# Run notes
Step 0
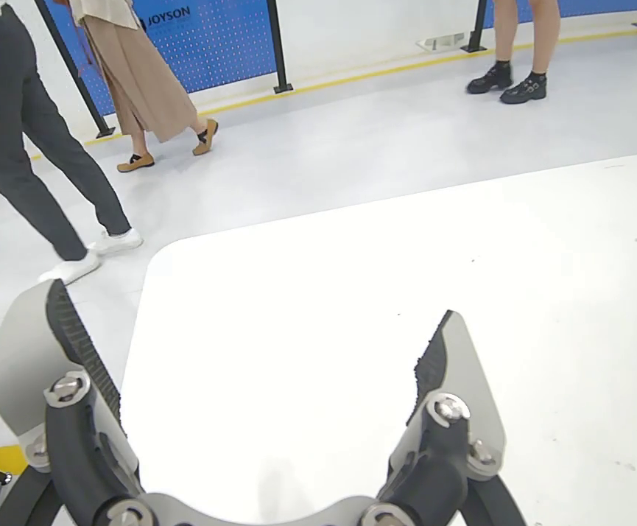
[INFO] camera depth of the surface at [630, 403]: 0.29 metres
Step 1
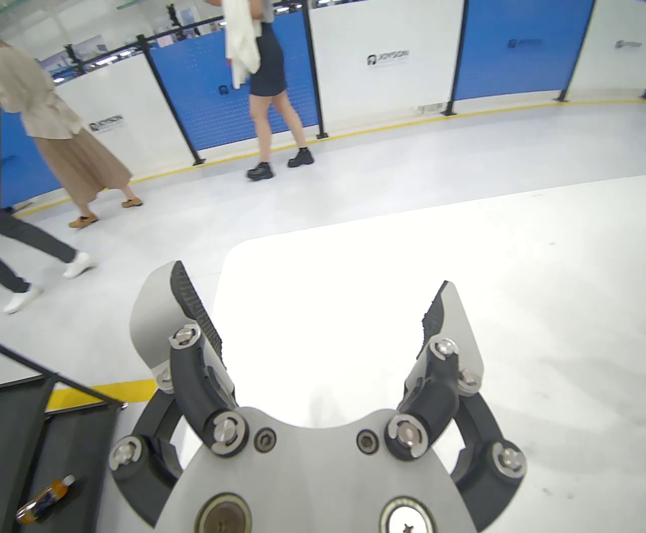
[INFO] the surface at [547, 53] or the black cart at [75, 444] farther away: the surface at [547, 53]
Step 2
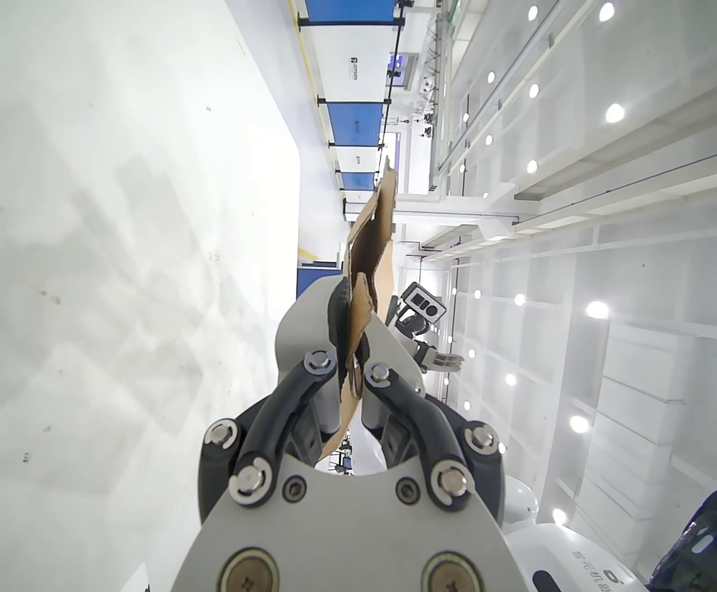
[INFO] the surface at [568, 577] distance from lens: 0.28 metres
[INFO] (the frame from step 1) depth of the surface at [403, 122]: 2.60 metres
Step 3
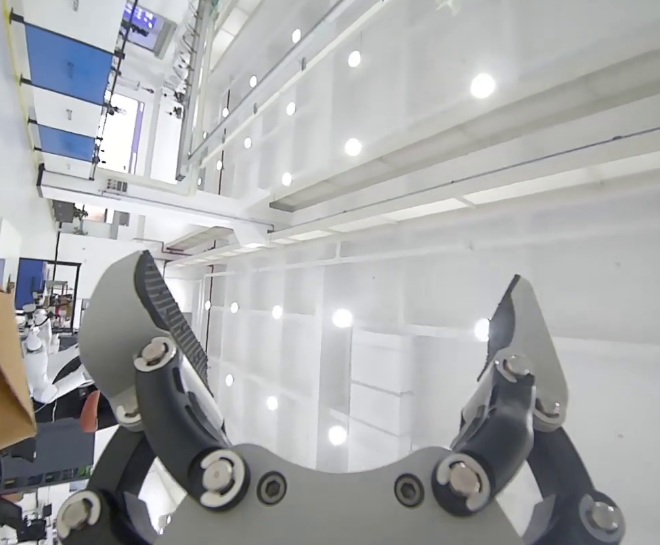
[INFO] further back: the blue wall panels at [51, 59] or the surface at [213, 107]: the surface at [213, 107]
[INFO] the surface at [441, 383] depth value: 4.63 metres
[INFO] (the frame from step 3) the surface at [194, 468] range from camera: 0.07 metres
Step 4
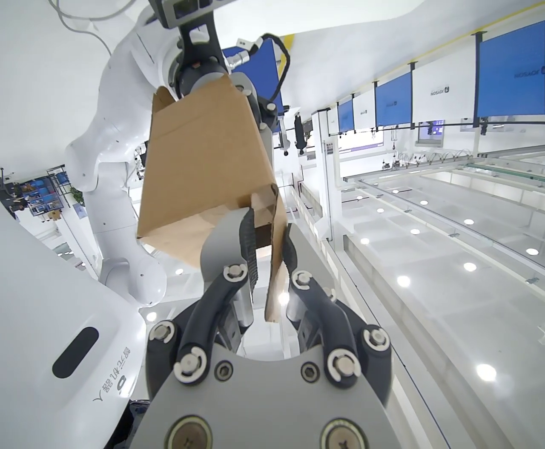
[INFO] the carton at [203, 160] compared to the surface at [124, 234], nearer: the carton at [203, 160]
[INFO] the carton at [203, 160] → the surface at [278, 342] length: 5.49 metres
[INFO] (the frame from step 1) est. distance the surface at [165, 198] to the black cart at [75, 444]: 2.10 metres
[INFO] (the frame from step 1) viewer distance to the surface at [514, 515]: 0.18 metres
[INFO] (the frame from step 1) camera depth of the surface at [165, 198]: 2.32 metres
